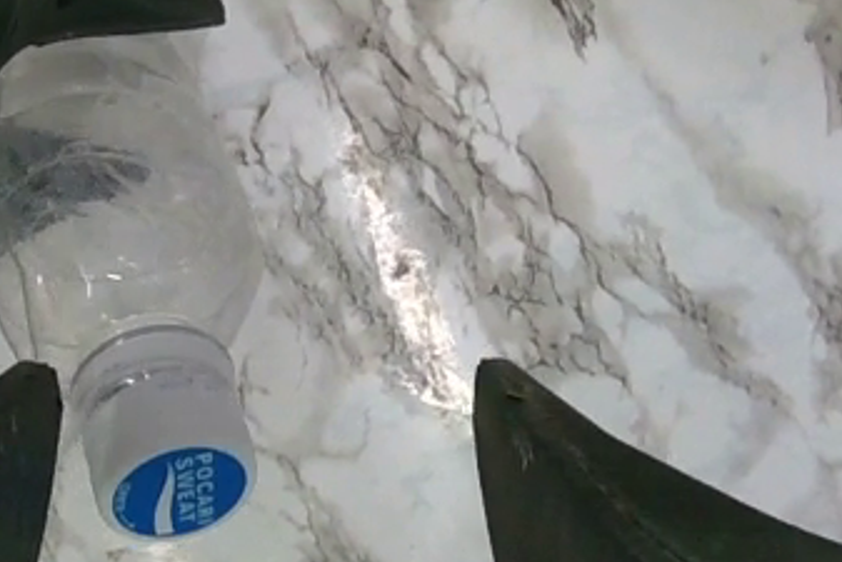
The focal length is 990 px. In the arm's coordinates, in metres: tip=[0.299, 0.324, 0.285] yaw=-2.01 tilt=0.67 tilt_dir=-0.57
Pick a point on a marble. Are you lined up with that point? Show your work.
Marble: pixel (623, 221)
Spot straight below the gripper: (247, 288)
Offset right in the image ≈ 0.173 m
Offset up in the image ≈ -0.027 m (measured parallel to the ground, though from here the point appears above the landing spot)
Image right, in the arm's axes = (cos(yaw), sin(yaw)) = (cos(-2.01), sin(-2.01)) = (-0.425, -0.905)
Image up, in the arm's axes = (-sin(yaw), cos(yaw)) = (0.905, -0.425)
Move = offset right × image right + offset up × image up = 0.173 × (-0.425, -0.905) + (-0.027) × (0.905, -0.425) = (-0.098, -0.145) m
New position = tip + move = (0.299, 0.324) + (-0.098, -0.145) = (0.201, 0.179) m
Distance to move = √((-0.098)² + (-0.145)²) = 0.175 m
Lined up (within 0.02 m)? 0.175 ≥ 0.02, so no
